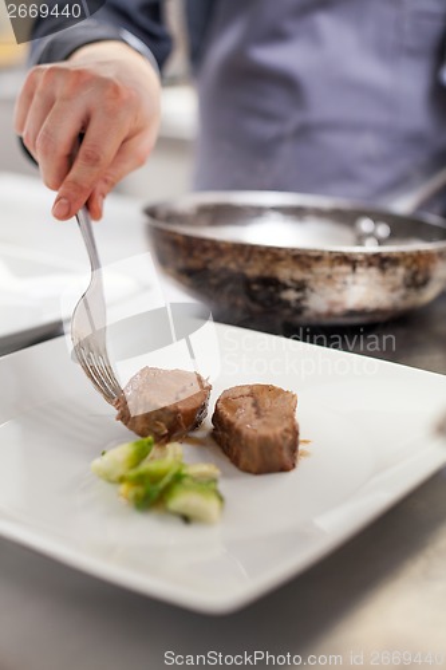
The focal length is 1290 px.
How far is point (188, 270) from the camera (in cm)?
96.9
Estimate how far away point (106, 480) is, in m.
0.713
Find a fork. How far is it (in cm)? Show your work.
Position in the image: (93, 322)
Endpoints: (83, 207), (107, 401)
Size in the image = sqrt((107 - 83)**2 + (401 - 207)**2) = 195 px
Physical size ~ 12.6 cm
Depth = focal length * physical size / size in the image = 1290 * 12.6 / 195 = 83.4 cm
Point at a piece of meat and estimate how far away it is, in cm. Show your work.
Position in the image: (164, 404)
Endpoints: (117, 409), (208, 397)
Size in the image = sqrt((208 - 117)**2 + (409 - 397)**2) = 92 px
Physical size ~ 5.5 cm
Depth = focal length * physical size / size in the image = 1290 * 5.5 / 92 = 77.1 cm
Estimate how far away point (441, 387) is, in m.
0.812
